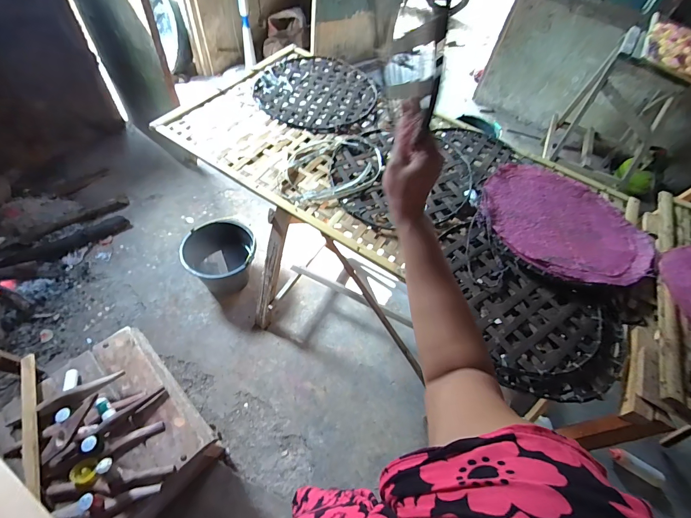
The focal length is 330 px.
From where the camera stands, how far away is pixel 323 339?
1592mm

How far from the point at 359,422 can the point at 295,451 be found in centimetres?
27.8

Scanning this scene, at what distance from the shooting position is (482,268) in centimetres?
73.1

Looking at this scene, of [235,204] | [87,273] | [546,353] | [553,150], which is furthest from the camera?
[553,150]

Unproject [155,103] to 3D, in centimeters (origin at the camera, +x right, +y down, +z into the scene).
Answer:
(-102.6, -84.2, 181.0)

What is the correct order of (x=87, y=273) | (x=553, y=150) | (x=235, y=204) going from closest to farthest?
(x=87, y=273) → (x=235, y=204) → (x=553, y=150)

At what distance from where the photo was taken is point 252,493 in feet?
3.98

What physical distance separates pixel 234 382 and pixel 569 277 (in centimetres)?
129.6

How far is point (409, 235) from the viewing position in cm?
42.7

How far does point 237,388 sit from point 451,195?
3.845 ft

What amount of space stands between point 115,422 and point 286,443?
0.61 m

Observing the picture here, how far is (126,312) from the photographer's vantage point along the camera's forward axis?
5.215 ft

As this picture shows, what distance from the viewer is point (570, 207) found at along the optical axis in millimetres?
831

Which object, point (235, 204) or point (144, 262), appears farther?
point (235, 204)

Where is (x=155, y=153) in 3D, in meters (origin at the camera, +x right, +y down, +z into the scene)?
(-1.254, -0.696, 2.201)

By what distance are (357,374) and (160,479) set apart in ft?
2.67

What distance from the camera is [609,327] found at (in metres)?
0.68

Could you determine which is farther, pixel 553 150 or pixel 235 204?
pixel 553 150

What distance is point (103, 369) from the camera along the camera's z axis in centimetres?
112.3

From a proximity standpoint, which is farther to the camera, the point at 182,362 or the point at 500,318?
the point at 182,362

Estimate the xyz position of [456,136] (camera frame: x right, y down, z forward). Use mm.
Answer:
(343, -379, 1036)

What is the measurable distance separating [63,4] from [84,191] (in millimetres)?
982

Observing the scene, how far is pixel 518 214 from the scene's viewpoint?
2.599ft
